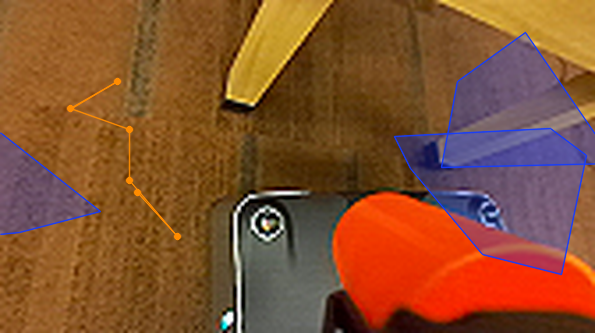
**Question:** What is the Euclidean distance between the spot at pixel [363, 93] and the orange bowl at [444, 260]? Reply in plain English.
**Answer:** In the real scene, the spot at pixel [363, 93] and the orange bowl at [444, 260] are separated by 101.4 cm, point to point.

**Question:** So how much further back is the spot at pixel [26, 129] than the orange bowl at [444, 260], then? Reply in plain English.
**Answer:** Subtracting the depth of the orange bowl at [444, 260] from that of the spot at pixel [26, 129] gives 58.7 cm.

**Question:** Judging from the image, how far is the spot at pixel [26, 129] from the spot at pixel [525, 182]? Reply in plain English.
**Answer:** distance from the spot at pixel [26, 129] to the spot at pixel [525, 182] is roughly 162.6 cm

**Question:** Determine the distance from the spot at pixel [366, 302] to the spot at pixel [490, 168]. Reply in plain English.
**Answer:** The spot at pixel [366, 302] and the spot at pixel [490, 168] are 131.0 cm apart.

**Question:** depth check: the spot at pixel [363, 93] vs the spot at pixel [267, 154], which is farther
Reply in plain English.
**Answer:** Seen from the camera, of the spot at pixel [363, 93] and the spot at pixel [267, 154] the further one is the spot at pixel [363, 93].

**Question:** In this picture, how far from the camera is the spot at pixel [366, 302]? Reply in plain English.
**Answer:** In this image, the depth of the spot at pixel [366, 302] is roughly 13.1 cm.

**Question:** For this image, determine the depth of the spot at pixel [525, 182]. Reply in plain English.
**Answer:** From the lens, the spot at pixel [525, 182] is about 129.0 cm away.

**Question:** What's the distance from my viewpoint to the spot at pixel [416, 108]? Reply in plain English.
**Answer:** From the lens, the spot at pixel [416, 108] is about 115.3 cm away.

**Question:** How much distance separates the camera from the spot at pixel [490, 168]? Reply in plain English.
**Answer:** In camera coordinates, the spot at pixel [490, 168] has a depth of 123.0 cm.

